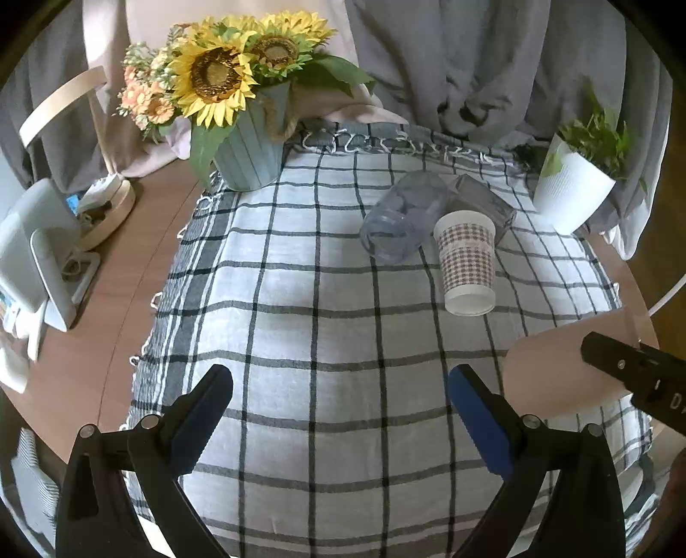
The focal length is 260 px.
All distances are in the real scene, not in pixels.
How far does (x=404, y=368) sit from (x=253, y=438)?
0.144m

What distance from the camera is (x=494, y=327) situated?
0.804 ft

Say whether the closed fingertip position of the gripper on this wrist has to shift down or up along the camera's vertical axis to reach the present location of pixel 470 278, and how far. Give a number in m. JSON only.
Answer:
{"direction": "up", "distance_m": 0.046}

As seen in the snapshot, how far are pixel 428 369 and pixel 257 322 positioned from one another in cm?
16.5

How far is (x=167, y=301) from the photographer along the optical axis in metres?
0.253

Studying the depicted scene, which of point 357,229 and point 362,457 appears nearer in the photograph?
point 362,457

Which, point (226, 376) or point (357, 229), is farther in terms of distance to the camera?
point (357, 229)

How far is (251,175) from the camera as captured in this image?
33.7 centimetres

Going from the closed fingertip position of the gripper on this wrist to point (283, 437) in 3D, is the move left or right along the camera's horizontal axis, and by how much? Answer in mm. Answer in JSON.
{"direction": "left", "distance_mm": 46}

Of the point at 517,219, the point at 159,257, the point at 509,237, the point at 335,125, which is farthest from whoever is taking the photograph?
the point at 335,125

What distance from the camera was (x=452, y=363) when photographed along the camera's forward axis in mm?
225

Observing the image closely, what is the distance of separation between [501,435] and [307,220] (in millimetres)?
308

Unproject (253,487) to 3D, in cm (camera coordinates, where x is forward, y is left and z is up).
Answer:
(16.2, 7.0, -15.9)

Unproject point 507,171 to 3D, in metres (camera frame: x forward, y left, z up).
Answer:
(0.419, -0.346, 0.245)

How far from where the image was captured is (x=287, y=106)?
283mm

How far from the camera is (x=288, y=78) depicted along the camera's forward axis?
0.244m

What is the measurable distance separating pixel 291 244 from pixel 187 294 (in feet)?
0.439

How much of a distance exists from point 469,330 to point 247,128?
344 mm

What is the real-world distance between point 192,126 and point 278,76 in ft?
0.381

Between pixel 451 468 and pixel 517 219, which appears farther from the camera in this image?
pixel 517 219

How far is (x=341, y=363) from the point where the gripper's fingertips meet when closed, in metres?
0.099

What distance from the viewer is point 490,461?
62 mm

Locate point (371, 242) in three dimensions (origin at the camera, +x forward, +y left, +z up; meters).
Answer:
(0.291, -0.036, 0.054)

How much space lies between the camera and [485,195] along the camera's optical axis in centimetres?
29.2

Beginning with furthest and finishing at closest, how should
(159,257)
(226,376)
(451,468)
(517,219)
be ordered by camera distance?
(517,219) > (159,257) > (451,468) > (226,376)

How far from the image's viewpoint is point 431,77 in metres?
0.314

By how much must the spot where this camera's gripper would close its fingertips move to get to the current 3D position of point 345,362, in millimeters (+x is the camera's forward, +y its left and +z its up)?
(96, -6, -28)
